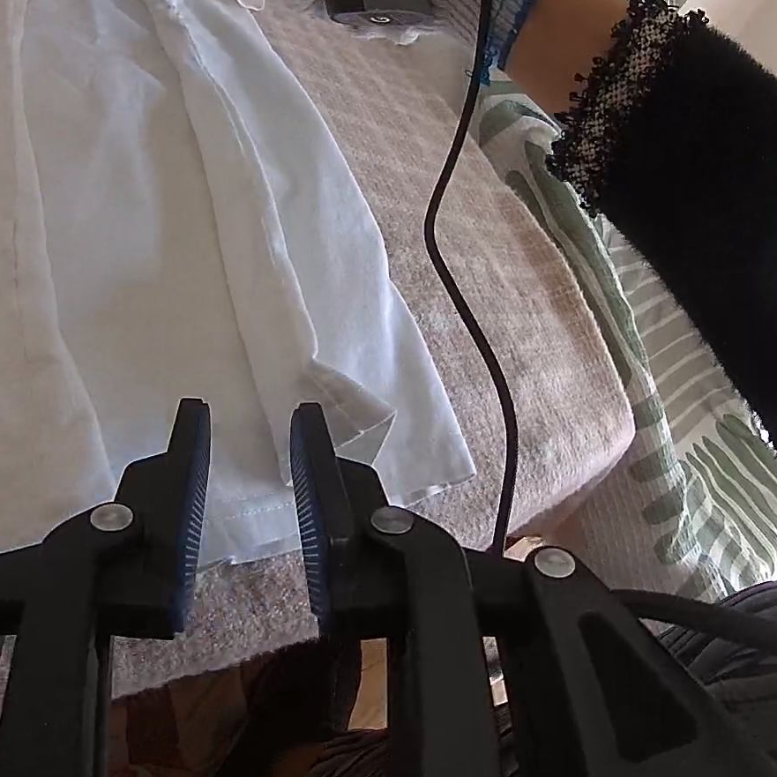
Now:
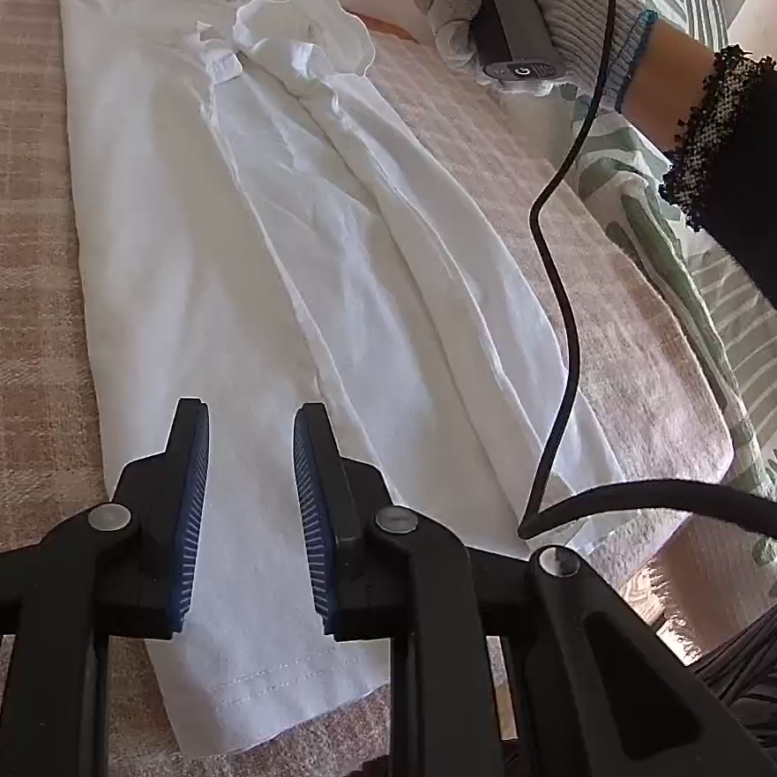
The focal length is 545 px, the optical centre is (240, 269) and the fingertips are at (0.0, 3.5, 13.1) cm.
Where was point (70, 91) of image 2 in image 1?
out of view
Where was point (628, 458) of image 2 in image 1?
[477, 405]
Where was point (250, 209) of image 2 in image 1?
[13, 71]
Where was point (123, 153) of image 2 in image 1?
out of view
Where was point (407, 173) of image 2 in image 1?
[234, 62]
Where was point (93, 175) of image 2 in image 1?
out of view
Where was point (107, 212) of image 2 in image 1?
out of view
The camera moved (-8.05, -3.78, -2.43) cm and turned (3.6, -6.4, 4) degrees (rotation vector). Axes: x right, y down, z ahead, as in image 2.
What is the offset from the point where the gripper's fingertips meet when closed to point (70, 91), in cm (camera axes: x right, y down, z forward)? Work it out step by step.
Match in image 1: out of view, so can't triangulate
Depth ≈ 26.7 cm
Right of the camera ≈ -9.0 cm
Down from the camera ≈ -9.4 cm
From the fingertips = (right, down, depth) - fingertips = (-9.0, -9.4, 26.7) - (0.0, 3.5, 13.1) = (-9.0, -12.9, 13.6) cm
Between the fingers? no
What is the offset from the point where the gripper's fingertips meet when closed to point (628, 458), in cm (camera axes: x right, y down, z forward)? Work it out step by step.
Match in image 1: (477, 405)
Lens distortion: too large to triangulate
Depth ≈ 23.7 cm
Right of the camera ≈ 21.9 cm
Down from the camera ≈ 10.7 cm
From the fingertips = (right, down, depth) - fingertips = (21.9, 10.7, 23.7) - (0.0, 3.5, 13.1) = (21.9, 7.2, 10.6) cm
Between the fingers? no
